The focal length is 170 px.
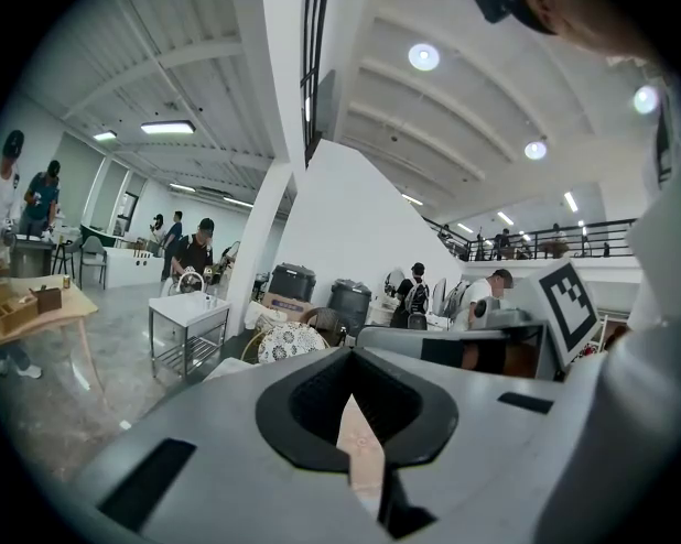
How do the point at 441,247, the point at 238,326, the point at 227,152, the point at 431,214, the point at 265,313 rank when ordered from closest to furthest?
the point at 265,313
the point at 238,326
the point at 227,152
the point at 441,247
the point at 431,214

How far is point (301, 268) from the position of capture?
7.305ft

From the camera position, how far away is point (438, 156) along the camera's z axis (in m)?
4.383

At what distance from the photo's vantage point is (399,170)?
18.863 ft

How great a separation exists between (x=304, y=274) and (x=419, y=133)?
17.724 ft

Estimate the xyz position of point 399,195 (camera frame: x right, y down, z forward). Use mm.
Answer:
(1166, -1526, 3016)

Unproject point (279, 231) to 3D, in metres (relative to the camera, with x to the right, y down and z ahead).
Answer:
(-1.833, -1.198, 4.755)

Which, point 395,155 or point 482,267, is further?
point 395,155

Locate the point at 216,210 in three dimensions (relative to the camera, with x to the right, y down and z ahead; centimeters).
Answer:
(-399.7, -194.0, 449.1)

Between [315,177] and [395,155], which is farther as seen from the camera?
[395,155]

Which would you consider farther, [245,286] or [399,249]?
[399,249]

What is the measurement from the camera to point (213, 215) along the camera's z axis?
447.1 centimetres

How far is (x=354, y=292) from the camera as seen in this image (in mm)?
2142

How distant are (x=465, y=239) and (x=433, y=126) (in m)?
3.911

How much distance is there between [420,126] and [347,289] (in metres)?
5.346

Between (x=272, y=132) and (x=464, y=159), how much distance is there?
611.0cm

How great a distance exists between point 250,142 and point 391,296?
3394mm

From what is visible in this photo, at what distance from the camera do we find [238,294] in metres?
1.765

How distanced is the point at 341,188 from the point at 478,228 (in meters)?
7.989

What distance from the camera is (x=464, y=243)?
5.353 metres

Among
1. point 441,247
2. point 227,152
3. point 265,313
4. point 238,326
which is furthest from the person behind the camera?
point 441,247

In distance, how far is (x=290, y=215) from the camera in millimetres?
2649

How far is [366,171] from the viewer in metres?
2.881
